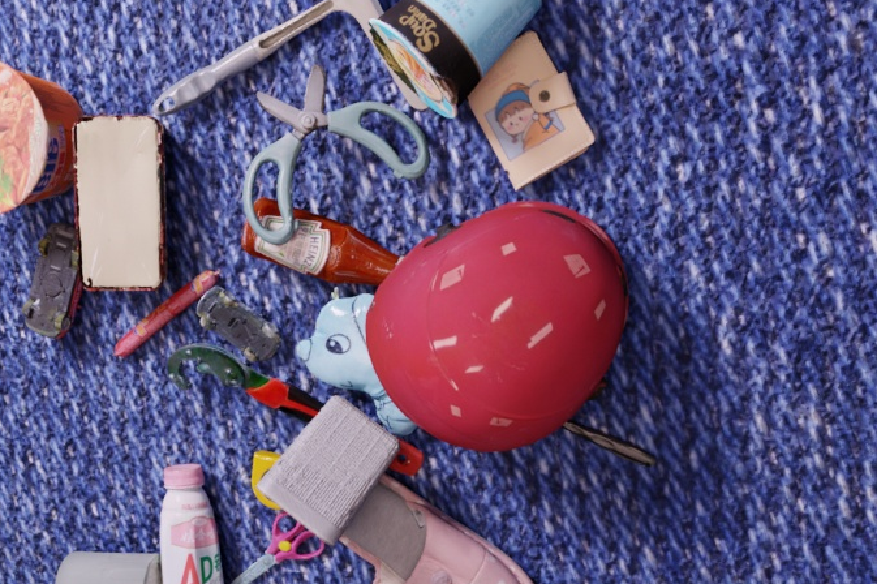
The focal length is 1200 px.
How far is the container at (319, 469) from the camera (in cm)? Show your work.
Edges: (368, 417), (292, 516)
Physical size ≈ 11.6 cm
Size in pixels = √((368 - 292)² + (516 - 417)²) = 125 px
Depth = focal length × physical size / size in pixels = 1200 × 11.6 / 125 = 111.4 cm
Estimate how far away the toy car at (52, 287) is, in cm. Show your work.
Edges: (70, 225), (43, 336)
Physical size ≈ 11.8 cm
Size in pixels = √((70 - 43)² + (336 - 225)²) = 114 px
Depth = focal length × physical size / size in pixels = 1200 × 11.8 / 114 = 124.2 cm
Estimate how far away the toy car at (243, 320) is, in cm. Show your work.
Edges: (201, 297), (275, 355)
Physical size ≈ 9.3 cm
Size in pixels = √((275 - 201)² + (355 - 297)²) = 94 px
Depth = focal length × physical size / size in pixels = 1200 × 9.3 / 94 = 118.7 cm
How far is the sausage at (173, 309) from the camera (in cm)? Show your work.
Edges: (114, 355), (216, 271)
Physical size ≈ 13.5 cm
Size in pixels = √((216 - 114)² + (355 - 271)²) = 132 px
Depth = focal length × physical size / size in pixels = 1200 × 13.5 / 132 = 122.7 cm
